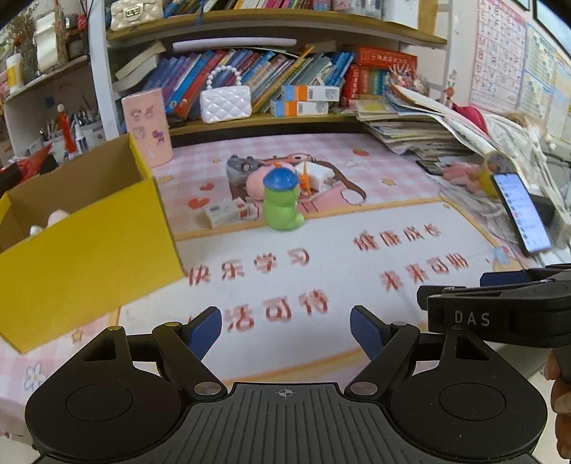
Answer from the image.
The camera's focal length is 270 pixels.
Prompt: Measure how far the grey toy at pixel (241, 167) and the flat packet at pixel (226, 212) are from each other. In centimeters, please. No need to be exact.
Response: 8 centimeters

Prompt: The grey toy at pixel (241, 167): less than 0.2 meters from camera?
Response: No

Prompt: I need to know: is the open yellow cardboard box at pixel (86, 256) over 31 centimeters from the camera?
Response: No

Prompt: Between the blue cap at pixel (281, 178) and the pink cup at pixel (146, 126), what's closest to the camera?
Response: The blue cap

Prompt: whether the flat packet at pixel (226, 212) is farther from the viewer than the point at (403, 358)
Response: Yes

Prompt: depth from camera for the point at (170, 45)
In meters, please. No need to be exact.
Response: 0.49 meters

